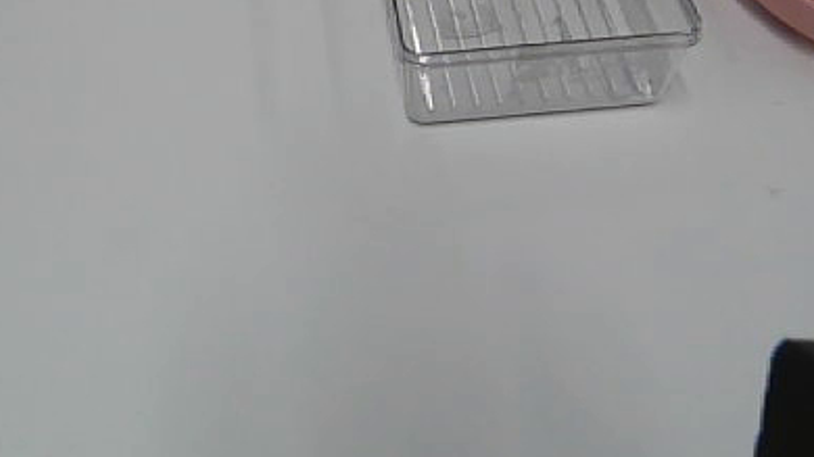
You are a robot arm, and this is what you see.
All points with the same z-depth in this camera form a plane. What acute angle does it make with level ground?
Around 36 degrees.
